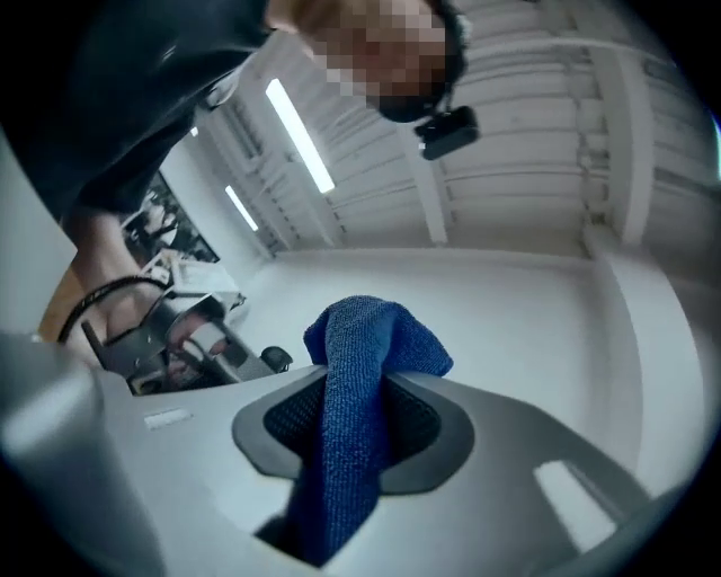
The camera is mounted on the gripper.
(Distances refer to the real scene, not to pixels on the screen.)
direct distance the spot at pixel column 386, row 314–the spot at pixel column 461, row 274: 1377 millimeters
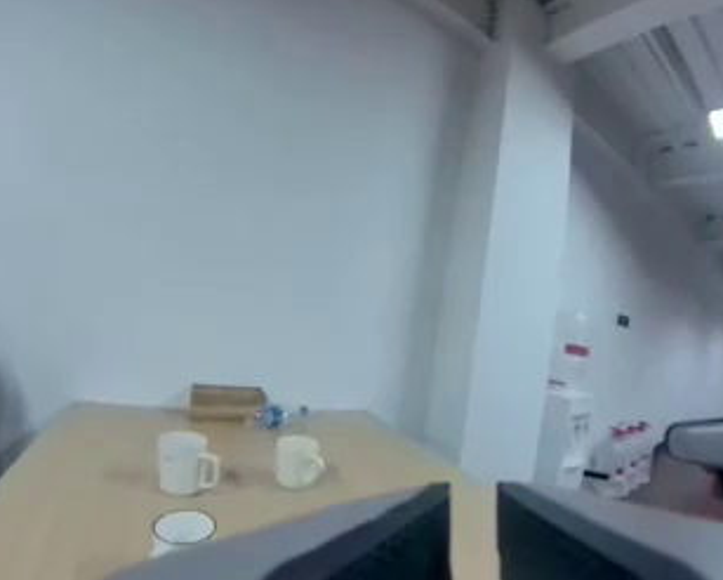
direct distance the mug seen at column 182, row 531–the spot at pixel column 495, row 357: 1228 millimeters
